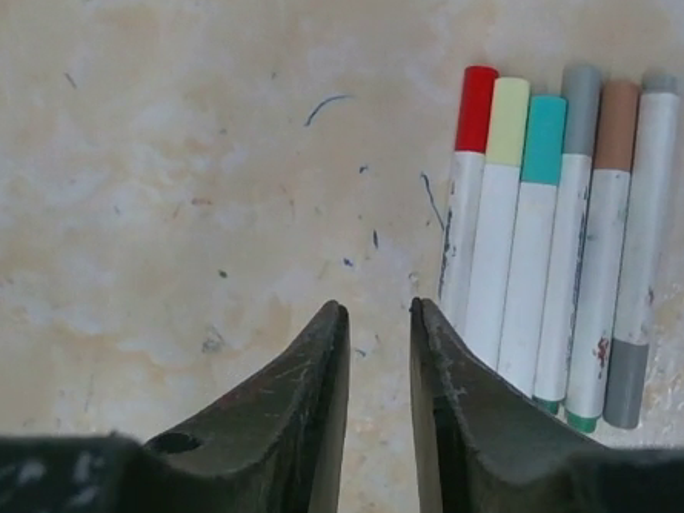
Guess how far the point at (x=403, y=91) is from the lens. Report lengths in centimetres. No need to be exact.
~24 centimetres

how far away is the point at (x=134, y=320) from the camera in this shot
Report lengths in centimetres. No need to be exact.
~27 centimetres

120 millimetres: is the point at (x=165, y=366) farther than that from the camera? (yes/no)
Yes

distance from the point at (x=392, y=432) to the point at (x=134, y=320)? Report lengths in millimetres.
~110 millimetres

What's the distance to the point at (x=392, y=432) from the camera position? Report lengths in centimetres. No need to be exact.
~25 centimetres

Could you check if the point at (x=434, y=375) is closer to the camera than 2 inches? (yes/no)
No

